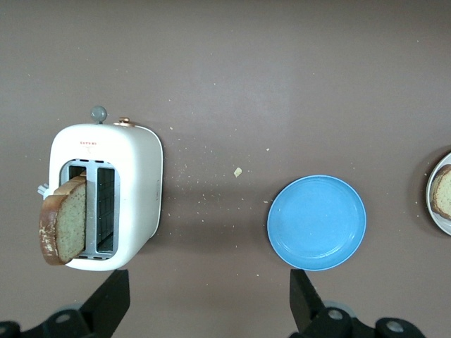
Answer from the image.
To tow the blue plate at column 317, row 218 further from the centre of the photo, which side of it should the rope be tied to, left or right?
right
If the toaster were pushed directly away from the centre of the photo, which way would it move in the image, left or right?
left
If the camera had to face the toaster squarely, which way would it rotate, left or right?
left
